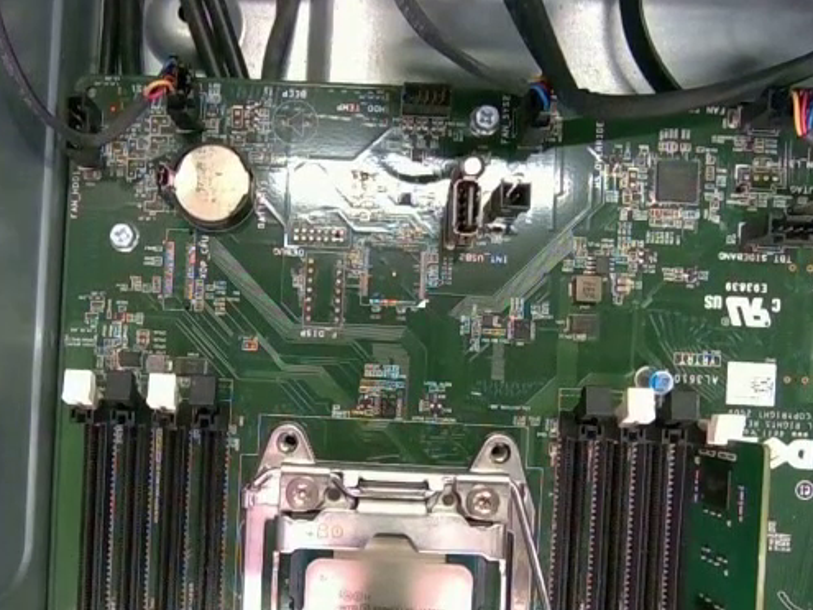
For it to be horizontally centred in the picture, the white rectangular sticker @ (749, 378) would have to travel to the left.
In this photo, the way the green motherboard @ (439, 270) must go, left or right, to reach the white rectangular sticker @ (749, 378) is right.
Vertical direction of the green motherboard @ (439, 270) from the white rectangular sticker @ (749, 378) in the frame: up
